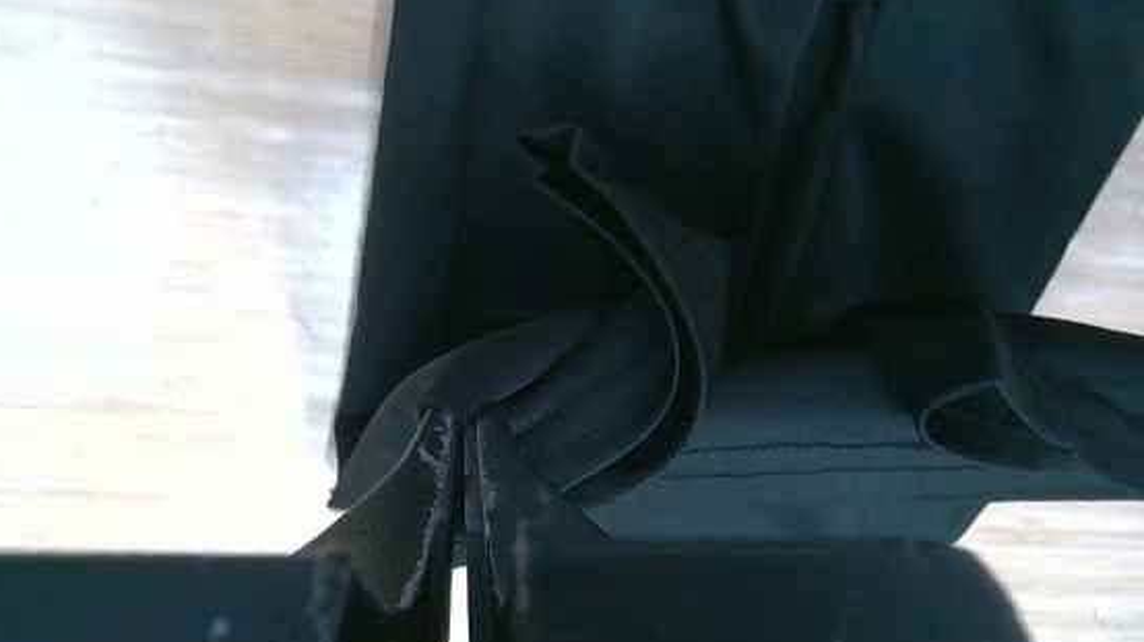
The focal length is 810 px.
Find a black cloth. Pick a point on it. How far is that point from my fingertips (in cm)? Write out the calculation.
Where the fingertips would meet: at (466, 413), depth ≈ 14.9 cm
Black cloth: at (765, 98), depth ≈ 21.6 cm
Forward = object depth − fingertip depth = 21.6 − 14.9 = 6.7 cm
Right of the fingertips ≈ 7.8 cm
Down from the fingertips ≈ -7.6 cm
Distance = √(forward² + right² + down²) = √(6.7² + 7.8² + (-7.6)²) = 12.8 cm
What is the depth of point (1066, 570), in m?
0.354
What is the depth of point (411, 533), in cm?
8.5
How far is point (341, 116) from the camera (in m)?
0.213
